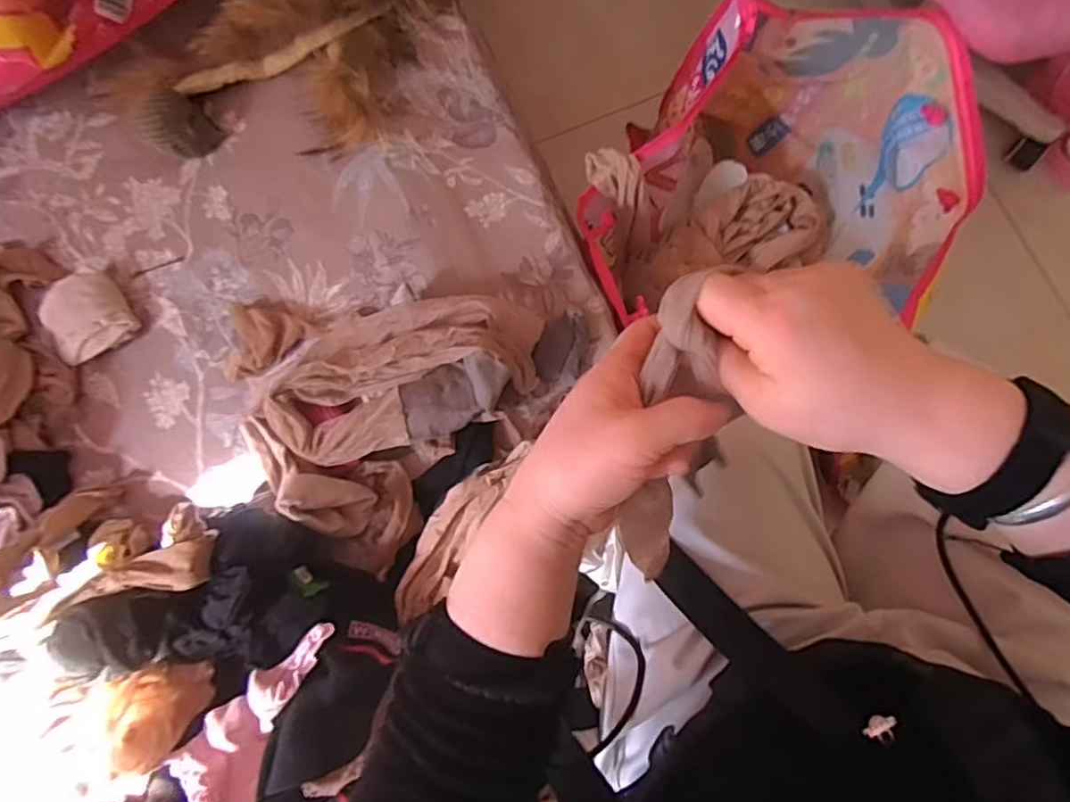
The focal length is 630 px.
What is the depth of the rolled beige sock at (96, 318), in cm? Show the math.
Opposite edges: (49, 335), (126, 293)
True span ≈ 8.0 cm
Span in the image = √((126 − 49)² + (335 − 293)²) = 88 px
Distance from the camera = focal length × true span / span in the image = 630 × 8.0 / 88 = 57.3 cm
